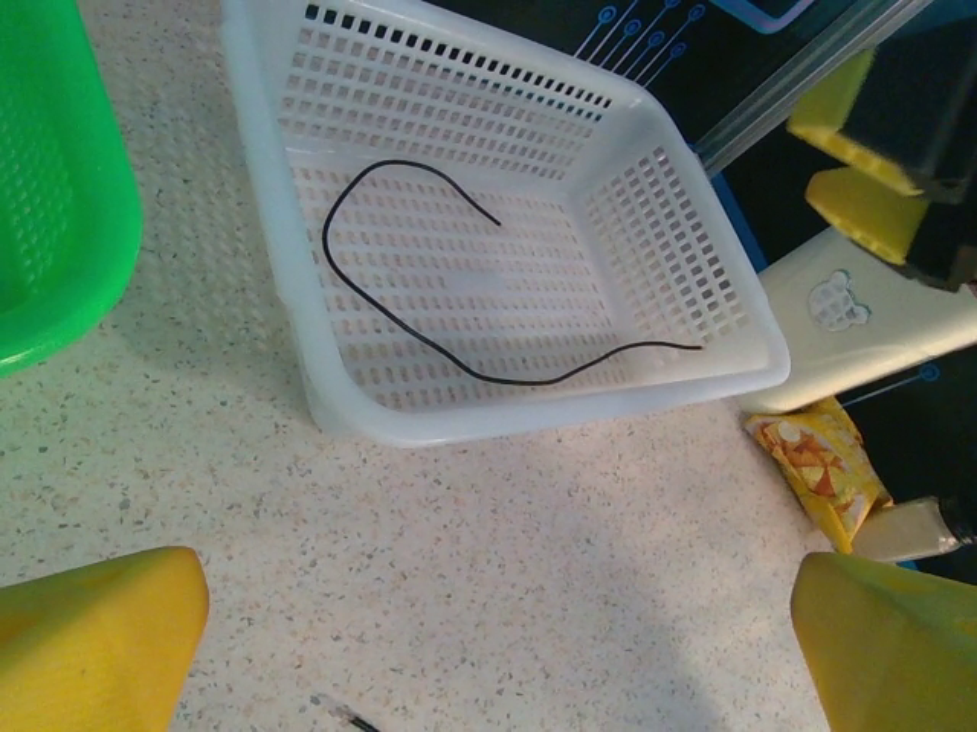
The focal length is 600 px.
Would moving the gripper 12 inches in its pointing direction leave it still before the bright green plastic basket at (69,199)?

No.

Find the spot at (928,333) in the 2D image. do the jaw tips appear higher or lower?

Lower.

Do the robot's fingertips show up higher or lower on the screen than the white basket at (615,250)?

Lower.

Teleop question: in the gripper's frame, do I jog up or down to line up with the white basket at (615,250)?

Down.

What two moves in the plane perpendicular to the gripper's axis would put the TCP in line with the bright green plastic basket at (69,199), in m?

Left 0.154 meters, up 0.030 meters.

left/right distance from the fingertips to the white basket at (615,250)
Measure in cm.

Right 9.8 centimeters.

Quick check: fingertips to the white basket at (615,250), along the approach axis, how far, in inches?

Approximately 16.6 inches.

